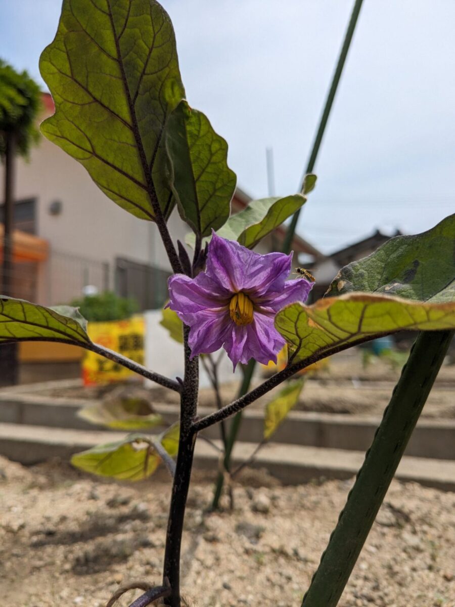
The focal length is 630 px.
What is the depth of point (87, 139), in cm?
25.7
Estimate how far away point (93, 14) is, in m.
0.233
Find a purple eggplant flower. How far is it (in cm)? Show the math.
Position in the image: (236, 301)
Endpoints: (184, 321), (304, 278)
Apparent size = √((304 - 184)² + (321 - 278)²) = 127 px
Actual size ≈ 4.6 cm
Depth = focal length × actual size / apparent size = 630 × 4.6 / 127 = 22.8 cm
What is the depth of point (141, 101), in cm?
25.2
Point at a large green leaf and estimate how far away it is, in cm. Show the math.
Position in the image: (199, 170)
Endpoints: (183, 100), (210, 233)
Apparent size = √((210 - 183)² + (233 - 100)²) = 136 px
Actual size ≈ 5.5 cm
Depth = focal length × actual size / apparent size = 630 × 5.5 / 136 = 25.5 cm
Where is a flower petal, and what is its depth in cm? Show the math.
Position in the image: (245, 267)
Endpoints: (207, 258), (286, 276)
Apparent size = √((286 - 207)² + (276 - 258)²) = 81 px
Actual size ≈ 2.9 cm
Depth = focal length × actual size / apparent size = 630 × 2.9 / 81 = 22.6 cm
